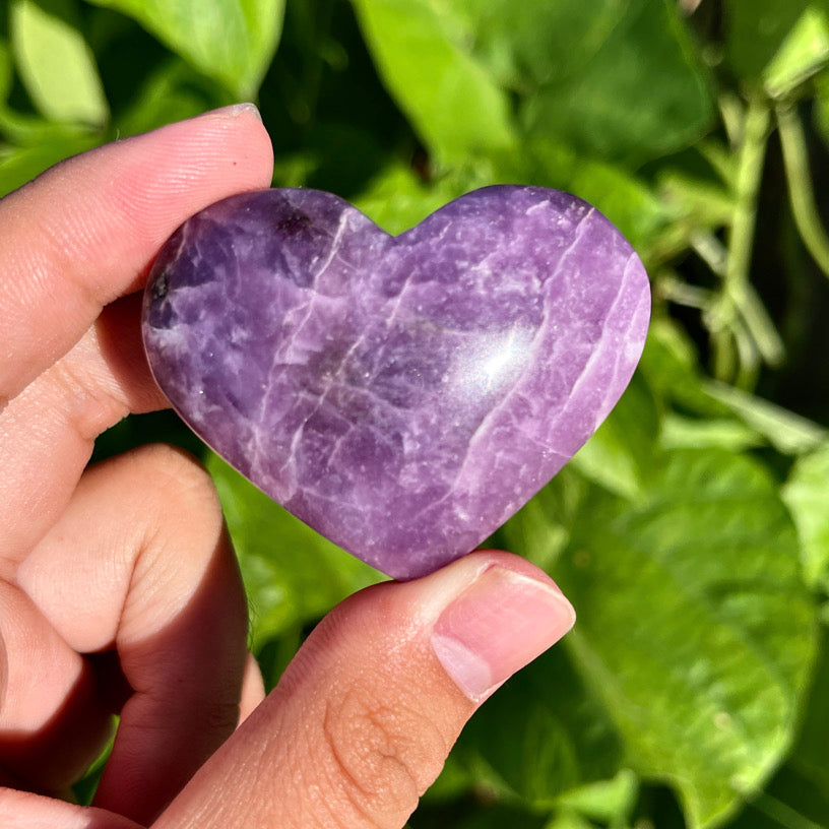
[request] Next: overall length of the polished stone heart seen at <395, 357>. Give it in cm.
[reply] 4.9 centimeters.
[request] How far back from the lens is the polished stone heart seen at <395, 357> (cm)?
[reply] The polished stone heart seen at <395, 357> sits about 14.1 centimeters away.
